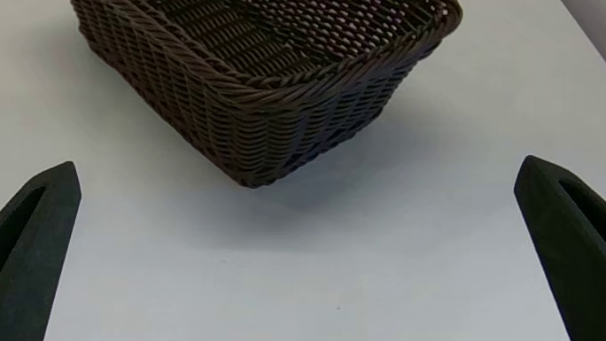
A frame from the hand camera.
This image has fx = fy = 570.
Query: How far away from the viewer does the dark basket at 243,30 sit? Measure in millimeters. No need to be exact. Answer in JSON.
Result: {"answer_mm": 509}
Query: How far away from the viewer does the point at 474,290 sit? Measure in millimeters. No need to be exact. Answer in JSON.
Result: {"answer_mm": 331}
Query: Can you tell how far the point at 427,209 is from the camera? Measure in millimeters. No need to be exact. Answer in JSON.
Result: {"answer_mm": 377}
